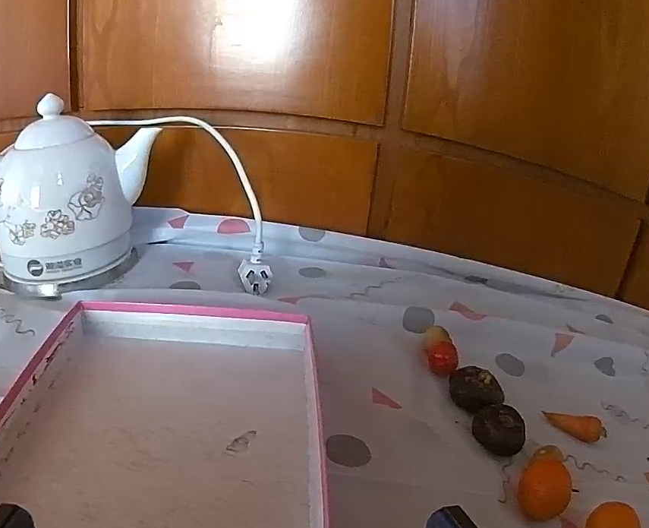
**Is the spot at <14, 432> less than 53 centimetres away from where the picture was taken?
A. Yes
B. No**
A

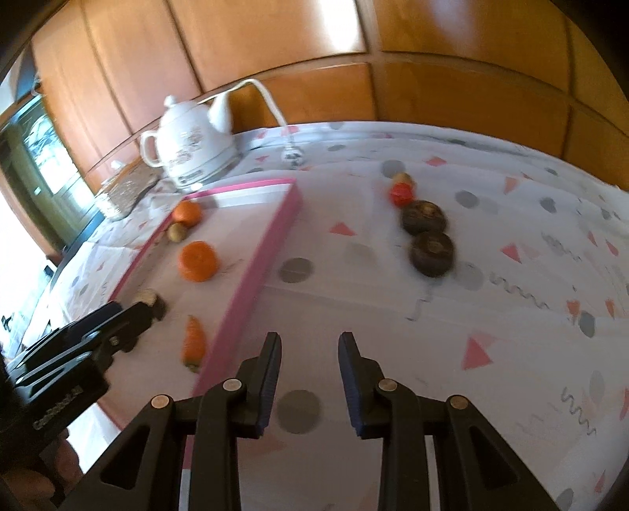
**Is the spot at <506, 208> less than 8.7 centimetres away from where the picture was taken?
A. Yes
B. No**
B

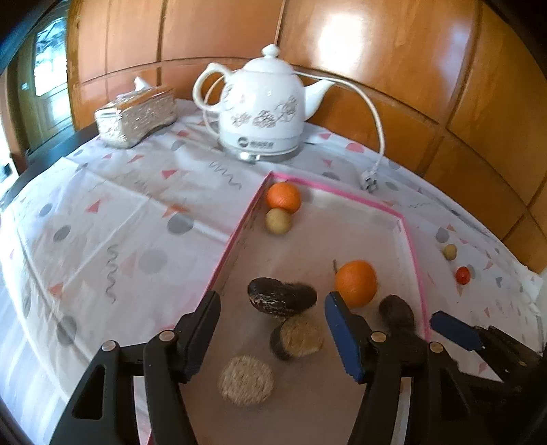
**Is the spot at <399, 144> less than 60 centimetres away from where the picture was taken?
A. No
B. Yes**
B

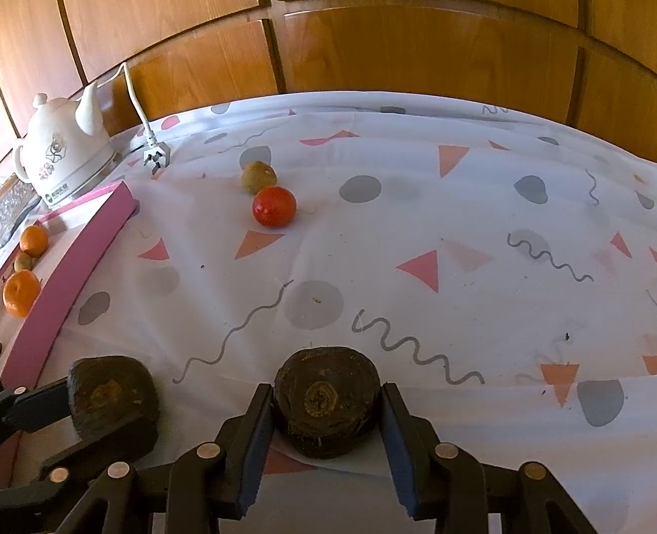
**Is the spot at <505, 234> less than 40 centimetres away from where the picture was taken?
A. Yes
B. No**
A

